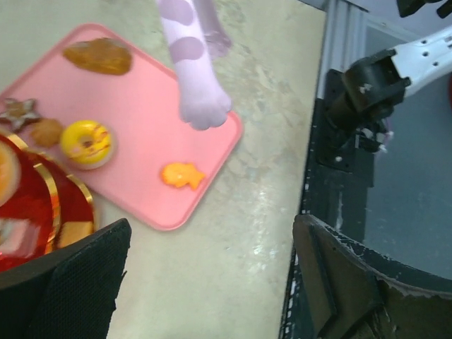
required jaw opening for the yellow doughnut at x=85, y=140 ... 0.061 metres
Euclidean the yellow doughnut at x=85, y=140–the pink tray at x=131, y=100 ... 0.101 metres
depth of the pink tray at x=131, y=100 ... 0.463 metres
